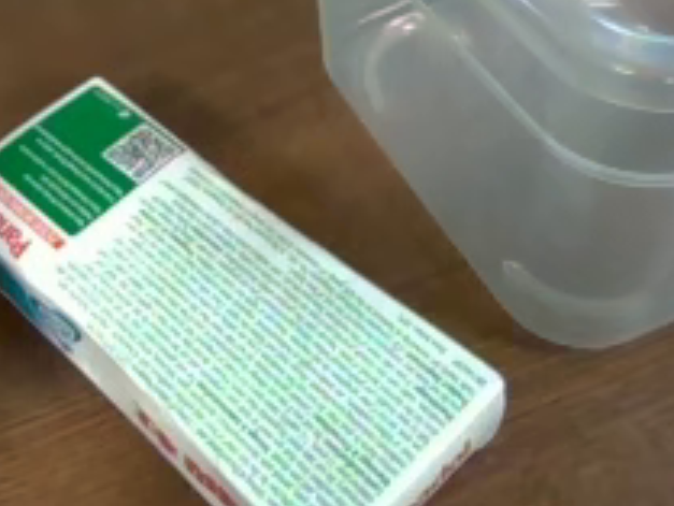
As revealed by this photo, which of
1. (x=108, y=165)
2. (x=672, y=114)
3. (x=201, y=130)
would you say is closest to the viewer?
(x=672, y=114)

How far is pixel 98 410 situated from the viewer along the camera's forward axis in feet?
0.750

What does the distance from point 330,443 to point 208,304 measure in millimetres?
38

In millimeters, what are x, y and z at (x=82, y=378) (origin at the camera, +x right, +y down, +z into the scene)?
(-58, 28, 233)

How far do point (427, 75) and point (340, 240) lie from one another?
0.161 ft

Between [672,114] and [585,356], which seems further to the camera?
[585,356]

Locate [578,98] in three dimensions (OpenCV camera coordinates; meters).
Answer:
(0.038, -0.025, 0.176)

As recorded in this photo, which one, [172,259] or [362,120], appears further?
[362,120]

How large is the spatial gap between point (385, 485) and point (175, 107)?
12.9cm

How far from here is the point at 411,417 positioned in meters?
0.200

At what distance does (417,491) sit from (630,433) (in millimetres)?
54

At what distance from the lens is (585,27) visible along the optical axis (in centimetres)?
16.8

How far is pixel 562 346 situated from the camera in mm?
239

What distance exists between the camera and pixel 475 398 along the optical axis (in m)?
0.202

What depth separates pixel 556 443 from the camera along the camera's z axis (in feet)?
0.741

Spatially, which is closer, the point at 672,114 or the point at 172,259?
the point at 672,114

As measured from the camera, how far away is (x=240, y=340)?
0.208 metres

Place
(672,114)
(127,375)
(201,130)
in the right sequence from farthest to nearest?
(201,130) → (127,375) → (672,114)

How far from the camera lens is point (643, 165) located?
0.611 feet

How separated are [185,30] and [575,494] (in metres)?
0.161

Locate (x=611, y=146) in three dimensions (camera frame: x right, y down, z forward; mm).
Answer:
(44, -18, 182)

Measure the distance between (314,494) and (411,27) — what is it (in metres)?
0.096

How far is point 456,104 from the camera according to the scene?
8.56 inches
